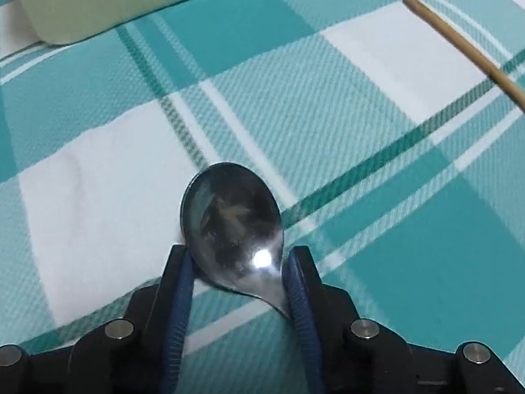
Okay, the long tan bamboo chopstick at pixel (415, 5) versus the metal spoon at pixel (229, 212): which one's closer to the camera?
A: the metal spoon
B: the long tan bamboo chopstick
A
Looking at this picture, how long is the metal spoon at pixel (229, 212)?
A: 21 mm
B: 41 mm
C: 152 mm
D: 79 mm
B
Width across the metal spoon at pixel (229, 212), please.
A: 16 mm
B: 29 mm
C: 9 mm
B
How far are the metal spoon at pixel (229, 212) and the long tan bamboo chopstick at pixel (415, 5) from each other?
A: 184 mm
B: 108 mm
A
